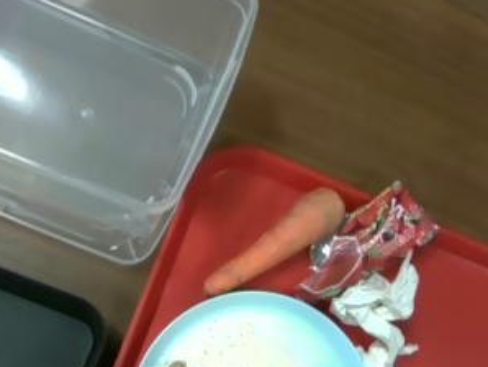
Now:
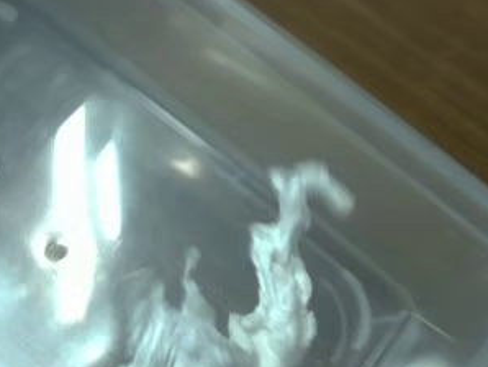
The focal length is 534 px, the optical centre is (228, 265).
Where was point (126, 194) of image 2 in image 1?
[37, 52]
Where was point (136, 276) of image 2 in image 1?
[57, 95]
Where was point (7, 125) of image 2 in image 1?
out of view
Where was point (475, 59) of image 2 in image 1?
out of view
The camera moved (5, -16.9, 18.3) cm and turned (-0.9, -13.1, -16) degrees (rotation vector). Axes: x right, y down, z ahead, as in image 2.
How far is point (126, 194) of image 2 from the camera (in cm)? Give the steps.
In image 1: (37, 52)
Lens distortion: small
Corrected for the turn = (37, 52) rotated by (0.9, 13.1, 16) degrees = (228, 25)
Shift in y = 25 - 194 = -169 px
Pixels from centre = 25 - 265 = -240 px
Depth = (focal length * move down - pixels from centre * move ahead) / shift = (534 * (-16.9) - (-240) * 18.3) / (-169) = (-9024.6 - (-4392)) / (-169) = -4632.6 / (-169) = 27.4 cm
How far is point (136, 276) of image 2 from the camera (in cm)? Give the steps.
In image 1: (57, 95)
Lens distortion: small
Corrected for the turn = (57, 95) rotated by (0.9, 13.1, 16) degrees = (235, 69)
Shift in y = 69 - 276 = -207 px
Pixels from centre = 69 - 265 = -196 px
Depth = (focal length * move down - pixels from centre * move ahead) / shift = (534 * (-16.9) - (-196) * 18.3) / (-207) = (-9024.6 - (-3586.8)) / (-207) = -5437.8 / (-207) = 26.3 cm
